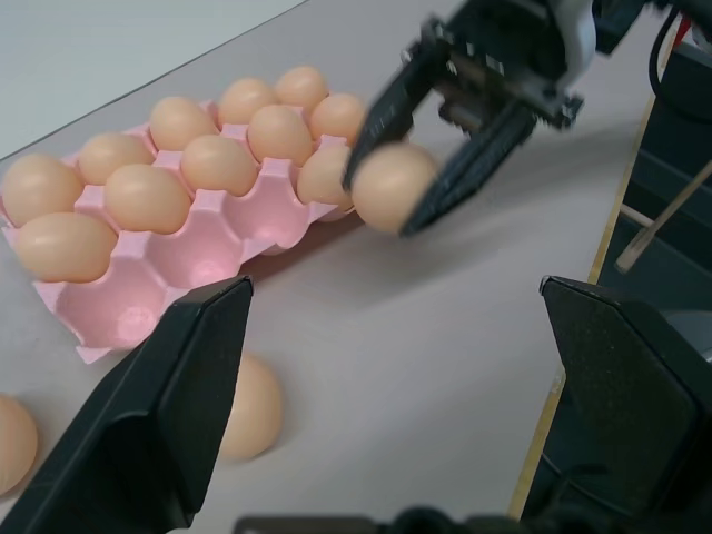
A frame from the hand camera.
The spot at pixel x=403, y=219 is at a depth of 18.5 centimetres.
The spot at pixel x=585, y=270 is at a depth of 27.8 centimetres.
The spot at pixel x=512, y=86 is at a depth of 18.2 centimetres.
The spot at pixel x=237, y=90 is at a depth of 29.0 centimetres.
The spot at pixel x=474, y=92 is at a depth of 21.1 centimetres.
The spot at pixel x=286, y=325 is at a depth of 23.9 centimetres.
